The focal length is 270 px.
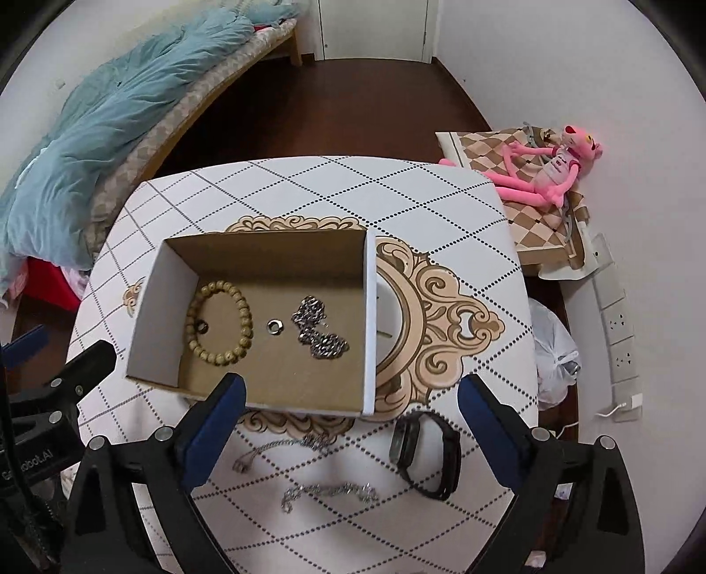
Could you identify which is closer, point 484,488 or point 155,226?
point 484,488

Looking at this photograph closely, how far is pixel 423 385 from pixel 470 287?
101 mm

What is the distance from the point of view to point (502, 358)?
8.27 inches

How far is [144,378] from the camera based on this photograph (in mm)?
160

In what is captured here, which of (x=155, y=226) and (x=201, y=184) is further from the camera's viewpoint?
(x=201, y=184)

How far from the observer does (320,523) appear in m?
0.16

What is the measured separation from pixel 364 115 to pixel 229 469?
139.7 cm

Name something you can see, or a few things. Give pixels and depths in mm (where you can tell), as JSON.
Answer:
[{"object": "thin chain", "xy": [277, 443]}, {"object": "heaped steel chain", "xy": [319, 334]}, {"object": "box", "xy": [369, 318], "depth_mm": 154}, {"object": "bench", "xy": [309, 186], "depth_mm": 293}, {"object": "pink plush", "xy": [547, 168], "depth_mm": 497}, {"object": "black watch", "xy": [426, 455], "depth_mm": 182}]

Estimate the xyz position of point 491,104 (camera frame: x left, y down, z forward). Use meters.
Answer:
(-0.635, -0.887, 0.877)

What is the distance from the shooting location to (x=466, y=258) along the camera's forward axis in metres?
0.25

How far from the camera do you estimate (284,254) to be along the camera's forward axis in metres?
0.21

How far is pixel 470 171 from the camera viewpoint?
11.96 inches

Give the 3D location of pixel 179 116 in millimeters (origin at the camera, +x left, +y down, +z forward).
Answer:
(463, -494, 495)

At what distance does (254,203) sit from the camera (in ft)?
0.94

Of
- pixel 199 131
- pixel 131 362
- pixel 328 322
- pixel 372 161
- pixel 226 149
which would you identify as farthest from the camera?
pixel 199 131

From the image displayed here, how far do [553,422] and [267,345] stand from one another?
2.449 ft

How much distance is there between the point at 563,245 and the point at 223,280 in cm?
71.0

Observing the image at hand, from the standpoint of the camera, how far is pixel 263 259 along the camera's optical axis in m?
0.21
